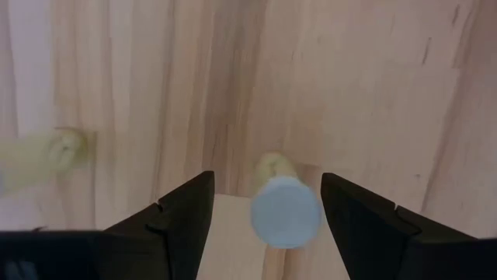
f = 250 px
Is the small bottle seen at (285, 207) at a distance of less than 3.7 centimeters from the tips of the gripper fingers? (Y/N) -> Y
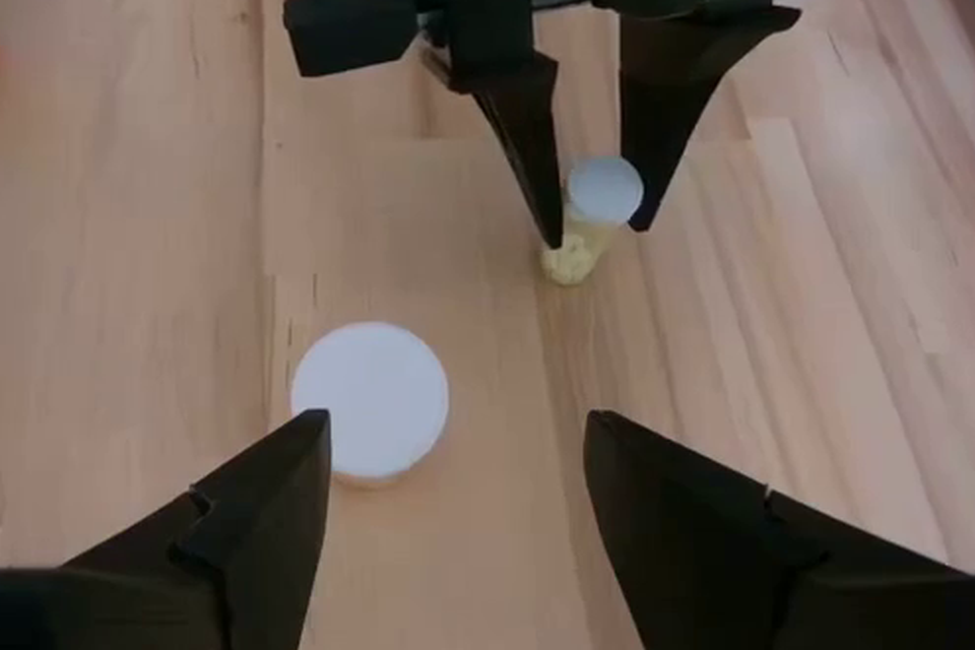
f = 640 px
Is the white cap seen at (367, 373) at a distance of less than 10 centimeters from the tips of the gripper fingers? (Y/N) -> Y
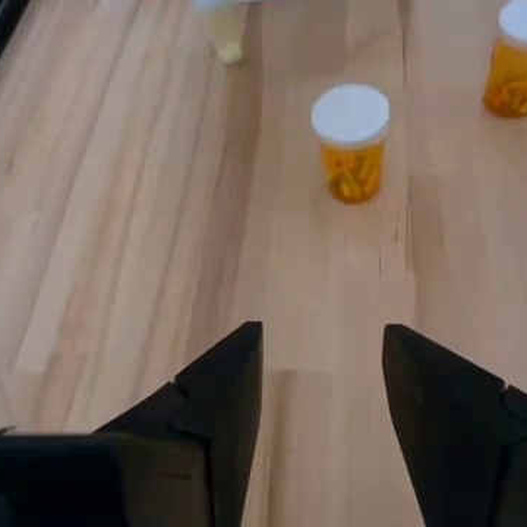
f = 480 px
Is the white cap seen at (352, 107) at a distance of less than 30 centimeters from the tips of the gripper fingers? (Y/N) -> Y
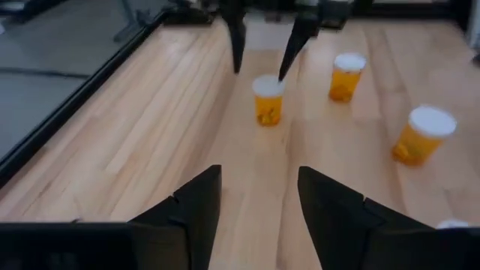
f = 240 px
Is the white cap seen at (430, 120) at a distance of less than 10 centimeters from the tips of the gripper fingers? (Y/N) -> N
